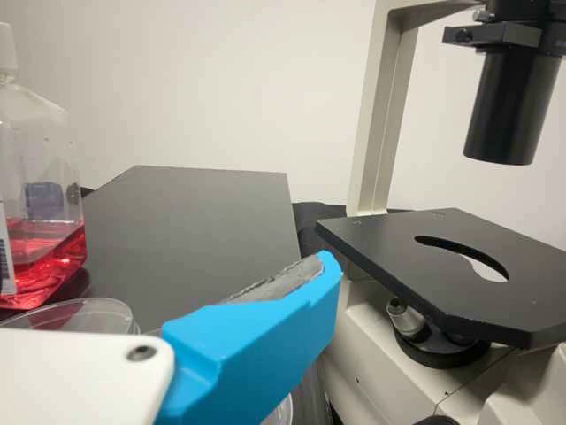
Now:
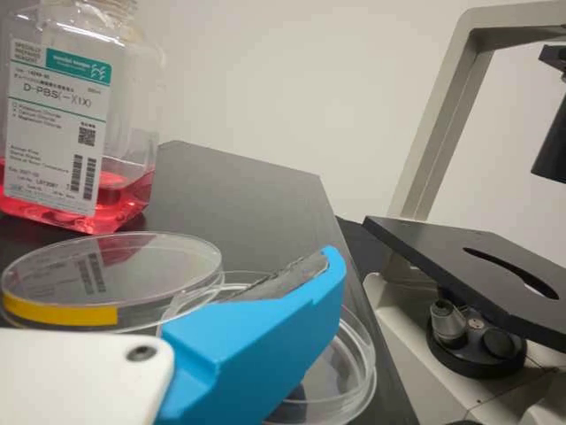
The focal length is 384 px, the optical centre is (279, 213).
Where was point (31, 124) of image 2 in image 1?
out of view
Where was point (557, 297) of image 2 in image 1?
[506, 274]
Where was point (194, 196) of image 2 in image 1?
[143, 232]
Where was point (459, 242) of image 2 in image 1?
[413, 230]
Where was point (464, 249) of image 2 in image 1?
[416, 238]
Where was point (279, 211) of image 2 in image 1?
[234, 229]
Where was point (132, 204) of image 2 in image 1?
[66, 262]
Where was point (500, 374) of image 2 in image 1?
[465, 361]
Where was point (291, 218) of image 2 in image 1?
[246, 235]
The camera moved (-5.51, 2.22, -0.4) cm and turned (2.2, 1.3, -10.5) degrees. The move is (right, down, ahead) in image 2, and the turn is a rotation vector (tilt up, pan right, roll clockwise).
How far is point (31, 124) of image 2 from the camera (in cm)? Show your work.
Same point in image 1: out of view, so can't triangulate
Depth ~ 21.3 cm
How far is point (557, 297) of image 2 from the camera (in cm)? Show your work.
Same point in image 1: (506, 274)
Lens distortion: small
Corrected for the turn = (506, 274) rotated by (-2.2, -1.3, 10.5) degrees = (480, 328)
Disparity in x = 480 - 557 = -77 px
Pixels from centre = 480 - 279 = 201 px
Depth = (focal length * move right - pixels from centre * move ahead) / disparity = (384 * (-5.51) - 201 * (-0.4)) / (-77) = (-2115.84 - (-80.4)) / (-77) = -2035.44 / (-77) = 26.4 cm
